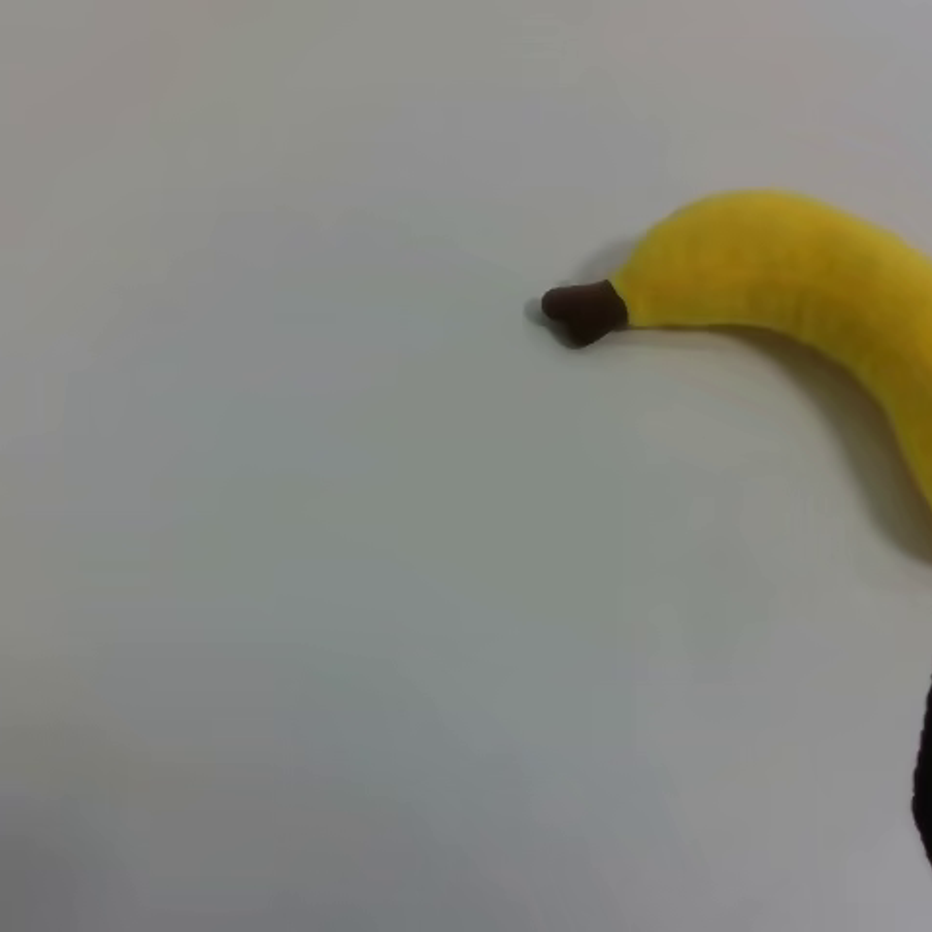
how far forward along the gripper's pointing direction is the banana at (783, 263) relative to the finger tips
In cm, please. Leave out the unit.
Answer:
31.5
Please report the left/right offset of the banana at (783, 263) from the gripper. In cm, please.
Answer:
right: 13.5
